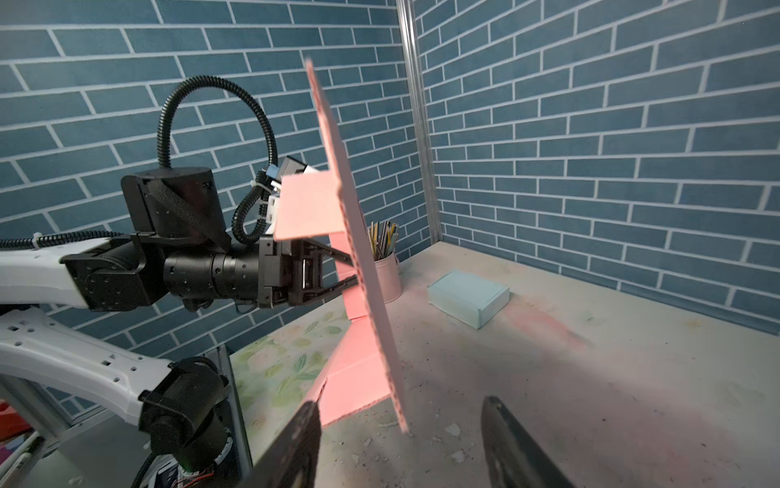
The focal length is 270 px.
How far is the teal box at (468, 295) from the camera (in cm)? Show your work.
Real size ≈ 15.2 cm
Edge pixels: (438, 279), (498, 311)
Size in pixels = √((498 - 438)² + (311 - 279)²) = 68 px
Depth = focal length · real size / size in pixels = 270 · 15.2 / 68 = 60.4 cm
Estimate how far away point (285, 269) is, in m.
0.263
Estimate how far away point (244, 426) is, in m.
0.473
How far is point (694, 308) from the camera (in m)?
0.518
